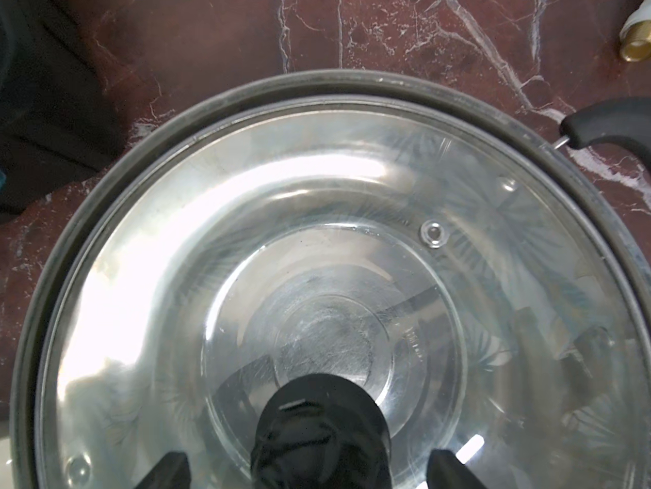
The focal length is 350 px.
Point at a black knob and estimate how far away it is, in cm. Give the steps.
Position in the image: (318, 474)
Opposite edges: (251, 469), (390, 461)
Size in the image = √((390 - 251)² + (469 - 461)²) = 139 px
Real size ≈ 3.8 cm
Distance from the camera = focal length · real size / size in the image = 350 · 3.8 / 139 = 9.6 cm
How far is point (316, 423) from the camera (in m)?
0.095
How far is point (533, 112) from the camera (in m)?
0.246
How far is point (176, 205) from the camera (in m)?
0.159
